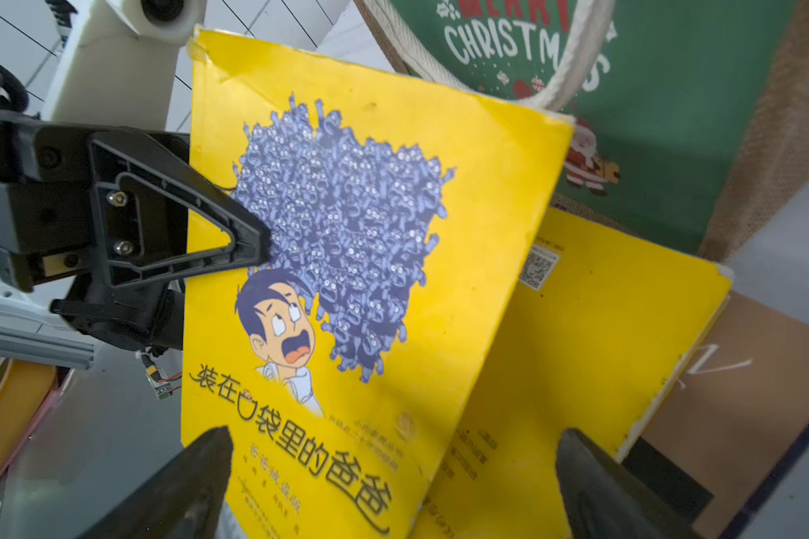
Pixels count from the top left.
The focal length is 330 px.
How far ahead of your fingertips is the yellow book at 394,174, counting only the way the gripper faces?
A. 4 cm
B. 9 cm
A. 4 cm
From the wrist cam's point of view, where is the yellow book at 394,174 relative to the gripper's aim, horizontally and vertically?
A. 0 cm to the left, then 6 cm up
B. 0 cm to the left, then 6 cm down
A. 0 cm to the left, then 6 cm up
